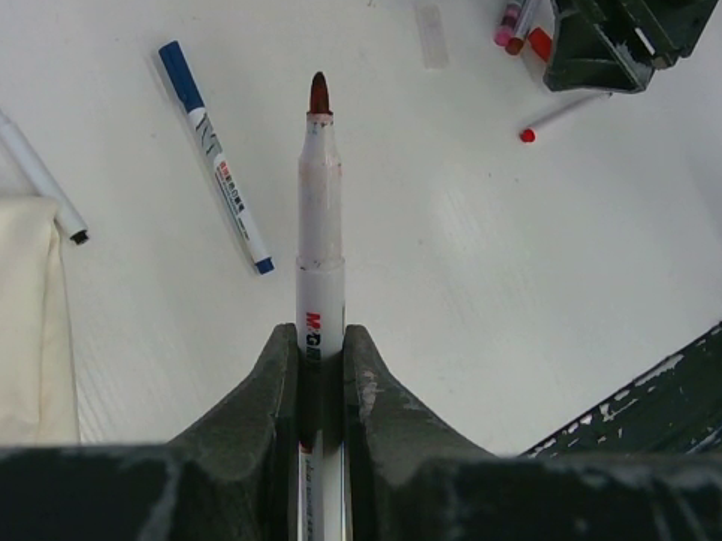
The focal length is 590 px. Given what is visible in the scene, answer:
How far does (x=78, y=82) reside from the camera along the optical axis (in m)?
0.306

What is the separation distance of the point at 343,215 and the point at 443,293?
8.0 centimetres

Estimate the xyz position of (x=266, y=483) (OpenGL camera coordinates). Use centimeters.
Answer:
(-1.0, -2.2, -6.0)

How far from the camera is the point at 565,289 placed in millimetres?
402

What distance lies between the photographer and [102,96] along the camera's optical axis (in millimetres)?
309

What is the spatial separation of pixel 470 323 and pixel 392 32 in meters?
0.194

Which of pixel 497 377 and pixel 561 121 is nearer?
pixel 497 377

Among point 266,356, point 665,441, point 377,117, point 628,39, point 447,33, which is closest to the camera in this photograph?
point 266,356

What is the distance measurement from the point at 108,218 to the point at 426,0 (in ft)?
0.816

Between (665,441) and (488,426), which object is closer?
(488,426)

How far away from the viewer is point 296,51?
351 mm

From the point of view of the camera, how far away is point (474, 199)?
384 millimetres

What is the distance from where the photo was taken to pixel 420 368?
360mm

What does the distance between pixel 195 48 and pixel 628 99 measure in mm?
314

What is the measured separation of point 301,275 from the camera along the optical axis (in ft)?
0.364

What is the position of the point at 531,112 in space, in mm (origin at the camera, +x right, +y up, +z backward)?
(117, 109, -406)

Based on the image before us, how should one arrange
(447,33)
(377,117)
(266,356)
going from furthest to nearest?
(447,33) → (377,117) → (266,356)

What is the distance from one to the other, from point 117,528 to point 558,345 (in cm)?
39.4

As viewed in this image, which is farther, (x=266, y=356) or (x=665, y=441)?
(x=665, y=441)

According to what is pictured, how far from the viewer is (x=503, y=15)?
40.6cm

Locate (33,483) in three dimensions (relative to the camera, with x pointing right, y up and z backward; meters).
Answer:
(-0.019, -0.012, -0.032)

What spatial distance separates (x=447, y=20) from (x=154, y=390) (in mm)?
298

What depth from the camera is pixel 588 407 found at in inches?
15.75
